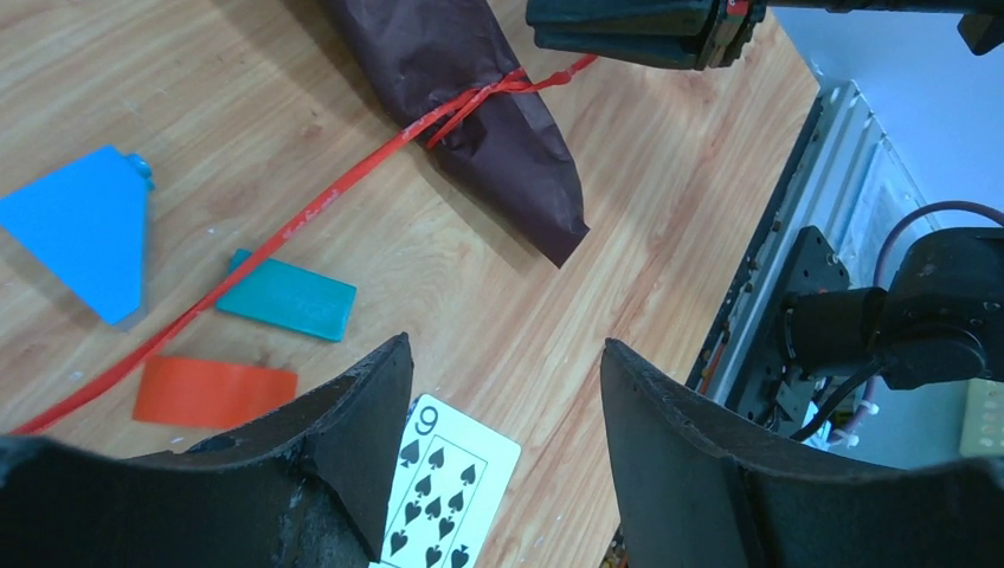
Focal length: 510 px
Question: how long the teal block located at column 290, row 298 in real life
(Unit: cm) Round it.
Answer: 4 cm

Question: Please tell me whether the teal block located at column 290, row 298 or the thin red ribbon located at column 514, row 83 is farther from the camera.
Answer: the thin red ribbon

